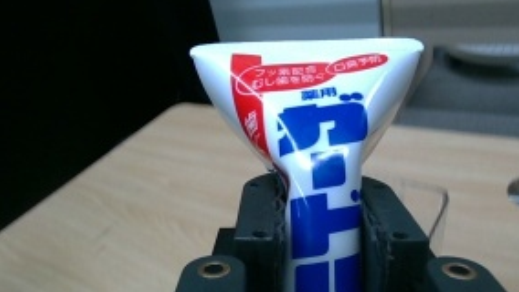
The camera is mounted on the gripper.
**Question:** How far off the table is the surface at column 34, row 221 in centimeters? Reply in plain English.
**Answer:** Its height is 0.0 cm.

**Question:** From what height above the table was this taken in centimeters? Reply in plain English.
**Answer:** It's 27.2 cm up.

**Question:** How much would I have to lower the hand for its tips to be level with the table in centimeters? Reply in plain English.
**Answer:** I'd estimate 19.8 cm.

